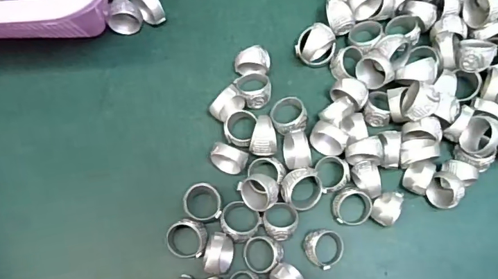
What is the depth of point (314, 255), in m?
0.288
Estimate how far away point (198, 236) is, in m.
0.284
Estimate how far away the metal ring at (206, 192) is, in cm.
29.7
